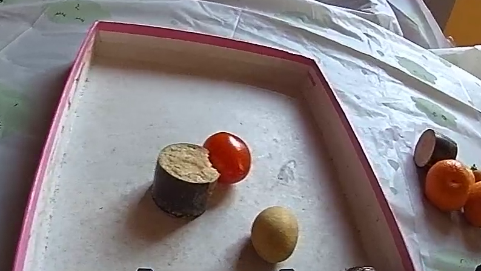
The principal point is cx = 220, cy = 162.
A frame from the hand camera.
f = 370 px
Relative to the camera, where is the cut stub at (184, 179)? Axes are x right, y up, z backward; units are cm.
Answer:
(-1.5, 0.0, -18.2)
